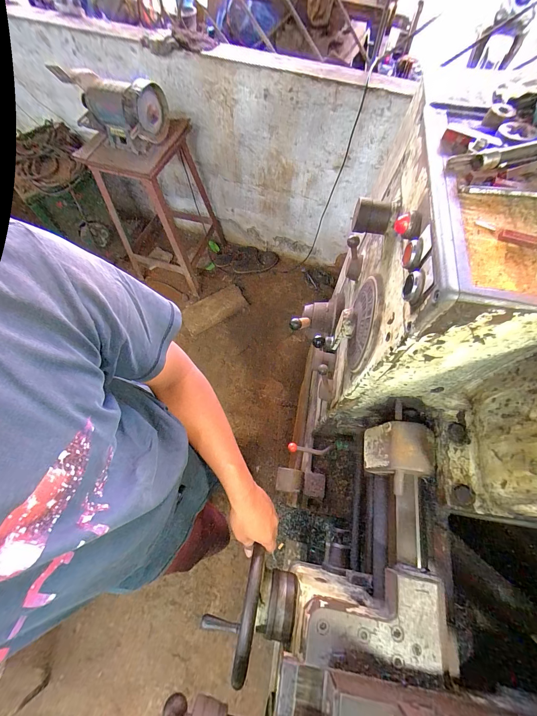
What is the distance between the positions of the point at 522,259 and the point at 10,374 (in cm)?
47.0

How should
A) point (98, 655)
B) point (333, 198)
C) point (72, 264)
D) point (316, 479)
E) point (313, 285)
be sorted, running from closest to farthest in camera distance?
point (72, 264), point (316, 479), point (98, 655), point (333, 198), point (313, 285)

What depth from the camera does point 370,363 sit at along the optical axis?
0.457 metres

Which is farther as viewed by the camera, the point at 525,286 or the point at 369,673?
the point at 369,673

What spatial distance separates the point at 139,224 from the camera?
2.207 meters

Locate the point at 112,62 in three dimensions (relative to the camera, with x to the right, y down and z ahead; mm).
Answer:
(-776, -1474, 1452)

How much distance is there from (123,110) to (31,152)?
0.660 metres

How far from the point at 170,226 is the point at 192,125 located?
58.0 cm

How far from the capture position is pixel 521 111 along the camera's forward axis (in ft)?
1.235

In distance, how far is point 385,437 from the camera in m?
0.526

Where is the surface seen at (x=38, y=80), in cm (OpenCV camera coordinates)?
(-128.9, -155.3, 163.0)

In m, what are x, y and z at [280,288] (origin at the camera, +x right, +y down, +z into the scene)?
(0.081, -0.463, 1.927)

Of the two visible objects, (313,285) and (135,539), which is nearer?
(135,539)

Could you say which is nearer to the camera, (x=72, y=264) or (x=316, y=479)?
(x=72, y=264)

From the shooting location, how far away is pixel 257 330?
1745 millimetres

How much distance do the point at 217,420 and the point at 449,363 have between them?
36.4cm

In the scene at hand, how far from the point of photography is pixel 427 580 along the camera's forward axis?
0.423 metres

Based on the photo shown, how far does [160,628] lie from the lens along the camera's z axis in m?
1.103

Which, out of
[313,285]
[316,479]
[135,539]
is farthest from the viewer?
[313,285]

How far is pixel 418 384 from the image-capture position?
0.469 m

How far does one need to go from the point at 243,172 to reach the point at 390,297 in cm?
157.0

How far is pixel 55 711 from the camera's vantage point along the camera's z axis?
1005mm

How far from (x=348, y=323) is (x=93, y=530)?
0.450m
